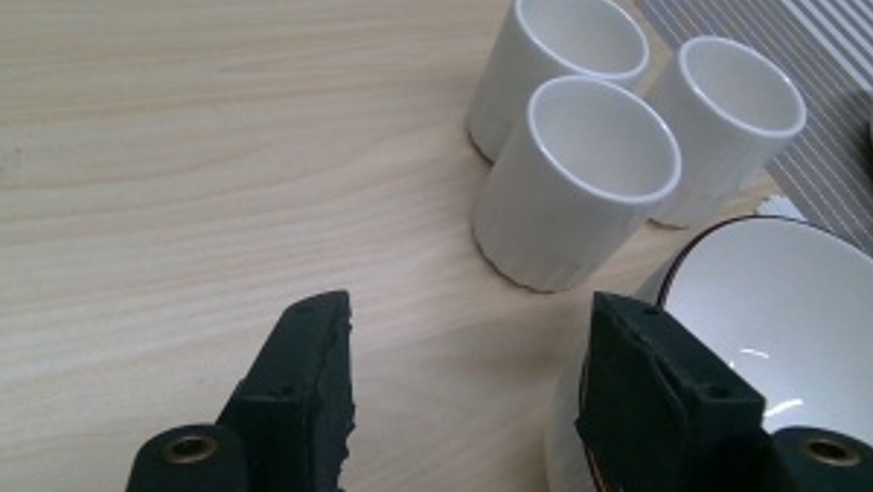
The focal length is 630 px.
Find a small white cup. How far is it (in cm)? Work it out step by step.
Location: (571, 33)
Edge pixels: (475, 90), (625, 12)
Span in pixels = √((625 − 475)² + (90 − 12)²) = 169 px
Actual span ≈ 7.3 cm
Depth = focal length × actual span / span in pixels = 630 × 7.3 / 169 = 27.2 cm
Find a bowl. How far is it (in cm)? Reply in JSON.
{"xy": [784, 298], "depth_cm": 19.3}
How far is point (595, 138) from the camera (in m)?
0.261
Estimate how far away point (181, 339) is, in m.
0.222
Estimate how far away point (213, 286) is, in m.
0.235
